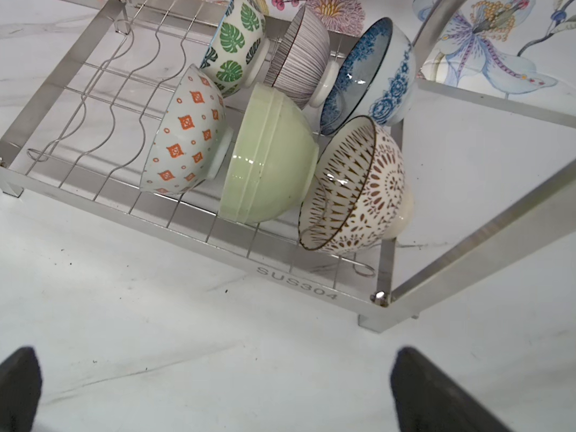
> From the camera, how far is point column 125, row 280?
33.1 centimetres
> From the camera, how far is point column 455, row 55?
51.7 centimetres
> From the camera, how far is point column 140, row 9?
42.6 centimetres
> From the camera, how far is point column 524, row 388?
36.8 centimetres
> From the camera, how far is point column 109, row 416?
29.0 centimetres
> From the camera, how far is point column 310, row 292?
31.1 centimetres
